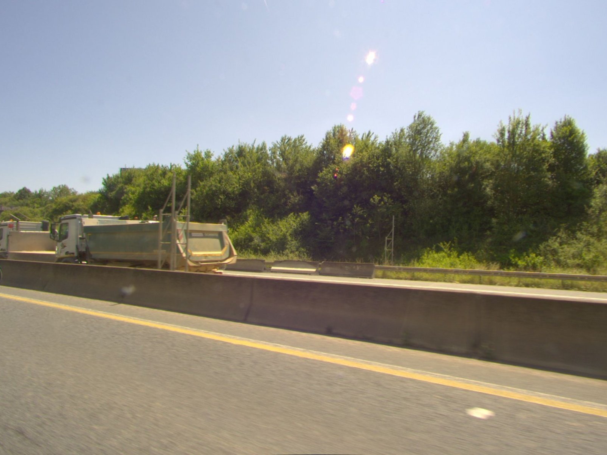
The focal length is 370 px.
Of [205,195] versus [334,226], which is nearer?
[334,226]

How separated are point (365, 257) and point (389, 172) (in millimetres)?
8194

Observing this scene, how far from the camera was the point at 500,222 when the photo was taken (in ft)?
92.4

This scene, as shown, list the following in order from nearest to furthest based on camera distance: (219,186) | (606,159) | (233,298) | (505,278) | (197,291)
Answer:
(233,298) < (197,291) < (505,278) < (606,159) < (219,186)

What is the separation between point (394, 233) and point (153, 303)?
2582cm

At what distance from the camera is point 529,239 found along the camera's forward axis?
25.9 meters

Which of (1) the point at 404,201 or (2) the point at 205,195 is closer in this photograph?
(1) the point at 404,201

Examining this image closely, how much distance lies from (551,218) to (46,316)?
3023 cm

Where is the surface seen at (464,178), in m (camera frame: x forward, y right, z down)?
(28.89, 12.64, -3.67)

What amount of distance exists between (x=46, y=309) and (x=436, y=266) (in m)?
22.4

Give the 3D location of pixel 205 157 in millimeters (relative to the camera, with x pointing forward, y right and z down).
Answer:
(51936, -13470, -9299)

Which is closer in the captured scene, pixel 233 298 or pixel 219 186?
pixel 233 298

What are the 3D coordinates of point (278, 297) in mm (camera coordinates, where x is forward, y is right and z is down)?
(6746, -450, 1219)

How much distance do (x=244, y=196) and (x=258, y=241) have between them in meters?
11.2

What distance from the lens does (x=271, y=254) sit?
33.9 m

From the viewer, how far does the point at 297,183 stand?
41.1m

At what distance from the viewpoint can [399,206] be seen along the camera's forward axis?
32.0m

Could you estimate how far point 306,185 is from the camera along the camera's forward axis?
1666 inches

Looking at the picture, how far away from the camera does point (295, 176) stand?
4172 cm

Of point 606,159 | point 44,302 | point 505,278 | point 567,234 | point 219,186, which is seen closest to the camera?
point 44,302

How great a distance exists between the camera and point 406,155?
3083cm

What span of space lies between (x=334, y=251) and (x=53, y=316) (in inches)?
1047

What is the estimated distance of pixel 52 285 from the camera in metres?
11.2
